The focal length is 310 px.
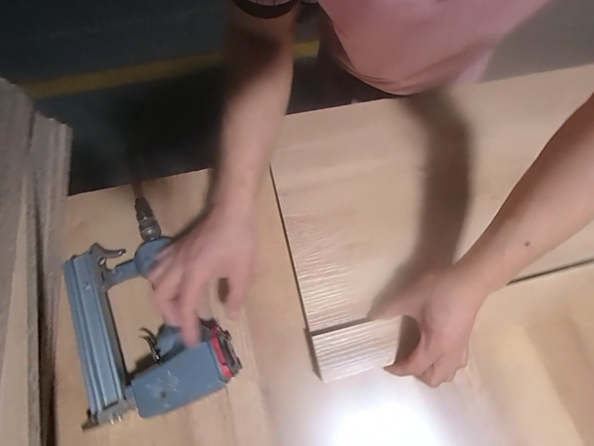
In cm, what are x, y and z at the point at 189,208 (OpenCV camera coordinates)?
(-16.3, -2.3, 47.2)

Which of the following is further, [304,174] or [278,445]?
[304,174]

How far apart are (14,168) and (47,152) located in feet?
0.274

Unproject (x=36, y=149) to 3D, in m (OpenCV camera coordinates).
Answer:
(-0.360, -0.102, 0.432)

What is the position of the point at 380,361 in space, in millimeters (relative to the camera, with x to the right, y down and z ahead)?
(103, 169, 383)

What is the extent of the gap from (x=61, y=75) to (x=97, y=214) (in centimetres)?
124.1

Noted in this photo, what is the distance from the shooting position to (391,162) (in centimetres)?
49.0

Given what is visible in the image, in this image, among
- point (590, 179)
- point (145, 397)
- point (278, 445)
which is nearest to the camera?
point (590, 179)

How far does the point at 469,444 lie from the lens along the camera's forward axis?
0.376 m

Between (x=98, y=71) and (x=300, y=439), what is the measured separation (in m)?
1.716

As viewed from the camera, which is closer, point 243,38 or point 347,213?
point 243,38

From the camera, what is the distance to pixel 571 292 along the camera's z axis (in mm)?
431

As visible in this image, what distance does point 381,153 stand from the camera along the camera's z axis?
0.499 m

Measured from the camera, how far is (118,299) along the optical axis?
0.416 m

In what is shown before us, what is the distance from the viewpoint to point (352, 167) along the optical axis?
19.20 inches

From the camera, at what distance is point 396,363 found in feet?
1.223

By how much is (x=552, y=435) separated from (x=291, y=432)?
1.047ft

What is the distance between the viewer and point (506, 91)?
0.601m

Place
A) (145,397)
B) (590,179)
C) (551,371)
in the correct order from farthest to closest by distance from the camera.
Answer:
(551,371)
(145,397)
(590,179)

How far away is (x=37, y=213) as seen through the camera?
0.405 metres

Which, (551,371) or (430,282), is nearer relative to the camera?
(430,282)

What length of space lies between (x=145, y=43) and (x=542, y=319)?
1995 millimetres

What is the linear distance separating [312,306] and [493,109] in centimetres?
53.5
